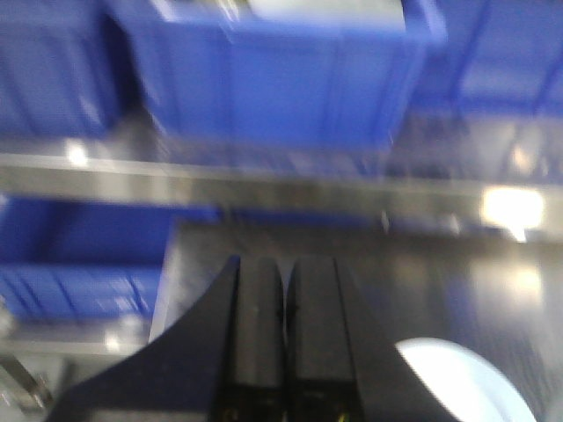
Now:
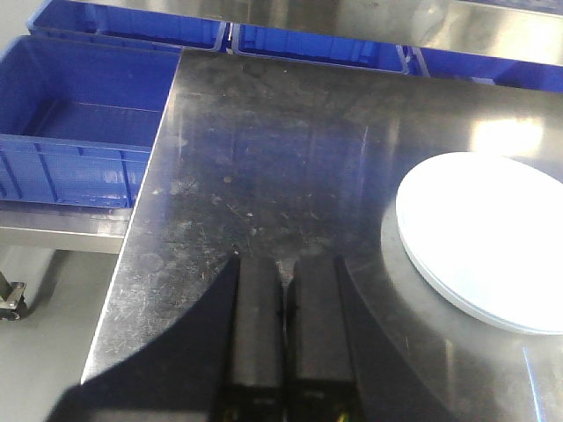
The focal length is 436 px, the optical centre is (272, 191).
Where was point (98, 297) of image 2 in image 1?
hidden
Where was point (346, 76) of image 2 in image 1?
[326, 236]
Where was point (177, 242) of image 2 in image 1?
out of view
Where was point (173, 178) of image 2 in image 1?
hidden
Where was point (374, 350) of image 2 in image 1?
on the gripper
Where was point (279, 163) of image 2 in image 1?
hidden
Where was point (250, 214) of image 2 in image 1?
out of view
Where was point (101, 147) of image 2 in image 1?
[111, 271]
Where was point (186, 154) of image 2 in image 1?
hidden
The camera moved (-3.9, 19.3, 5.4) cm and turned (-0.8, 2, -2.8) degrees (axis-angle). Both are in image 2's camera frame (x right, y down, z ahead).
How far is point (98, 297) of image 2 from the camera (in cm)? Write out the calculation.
Same point in image 1: hidden, so can't triangulate
Depth ≈ 115.9 cm
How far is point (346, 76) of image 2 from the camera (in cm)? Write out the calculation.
Same point in image 1: (326, 236)
Lens distortion: small
Without the rotation = (326, 236) rotated by (0.8, -2, 2.8) degrees = (308, 232)
Disparity in y = 232 − 76 = 156 px
Pixels from centre = 232 − 191 = 41 px
Depth = (focal length × move down − pixels from centre × move ahead) ÷ disparity = (436 × 19.3 − 41 × 5.4) ÷ 156 = (8414.8 − 221.4) ÷ 156 = 8193.4 ÷ 156 = 52.5 cm
